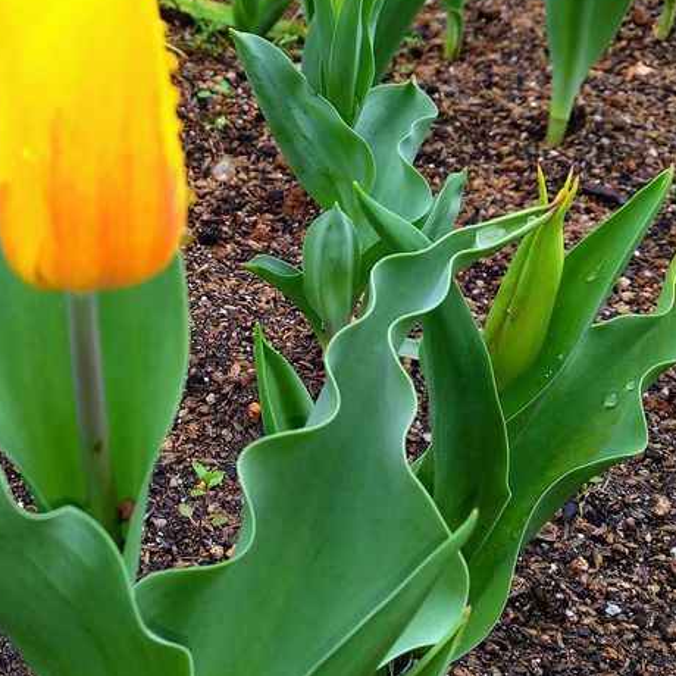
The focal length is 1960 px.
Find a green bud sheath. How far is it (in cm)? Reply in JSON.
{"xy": [528, 291], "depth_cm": 43.6}
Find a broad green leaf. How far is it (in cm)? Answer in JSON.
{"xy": [303, 592], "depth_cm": 37.2}
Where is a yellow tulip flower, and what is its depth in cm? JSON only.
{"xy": [77, 55], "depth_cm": 27.8}
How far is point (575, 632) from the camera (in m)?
0.52
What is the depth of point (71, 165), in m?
0.28
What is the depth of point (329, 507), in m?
0.36
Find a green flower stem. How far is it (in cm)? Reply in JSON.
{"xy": [91, 412], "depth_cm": 33.1}
